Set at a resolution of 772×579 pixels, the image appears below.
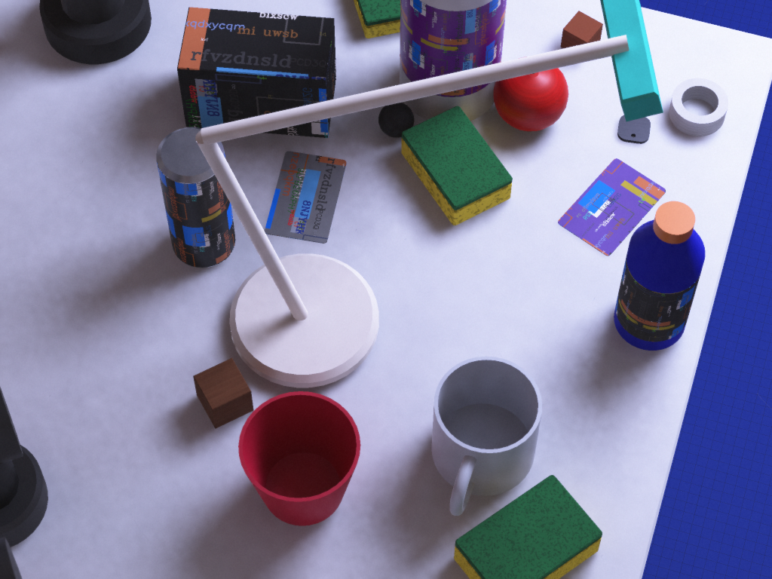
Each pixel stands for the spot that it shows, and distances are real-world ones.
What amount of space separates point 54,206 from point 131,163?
76 mm

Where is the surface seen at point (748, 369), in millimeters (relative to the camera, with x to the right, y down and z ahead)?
(441, 98, 2257)

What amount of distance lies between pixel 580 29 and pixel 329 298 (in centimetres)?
34.8

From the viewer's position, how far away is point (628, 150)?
1602 millimetres

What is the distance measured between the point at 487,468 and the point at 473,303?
0.180 meters

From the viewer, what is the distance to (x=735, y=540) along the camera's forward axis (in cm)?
214.4

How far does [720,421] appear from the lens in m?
2.222

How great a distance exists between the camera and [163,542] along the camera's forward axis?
1416 mm

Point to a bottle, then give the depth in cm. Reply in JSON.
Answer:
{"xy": [660, 279], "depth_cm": 140.9}

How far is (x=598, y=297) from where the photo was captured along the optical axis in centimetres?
152.7

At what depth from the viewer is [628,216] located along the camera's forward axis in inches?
61.66

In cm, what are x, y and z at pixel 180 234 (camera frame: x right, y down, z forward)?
(-16.6, -4.5, 149.8)

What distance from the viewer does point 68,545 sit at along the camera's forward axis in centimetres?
141.5

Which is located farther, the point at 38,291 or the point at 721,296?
the point at 721,296

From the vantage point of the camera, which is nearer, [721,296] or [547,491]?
[547,491]

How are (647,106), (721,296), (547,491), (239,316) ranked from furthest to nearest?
(721,296) → (239,316) → (547,491) → (647,106)

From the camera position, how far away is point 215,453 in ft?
4.771

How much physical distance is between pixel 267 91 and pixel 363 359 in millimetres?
247

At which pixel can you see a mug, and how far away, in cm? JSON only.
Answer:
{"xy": [485, 421], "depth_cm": 146.5}
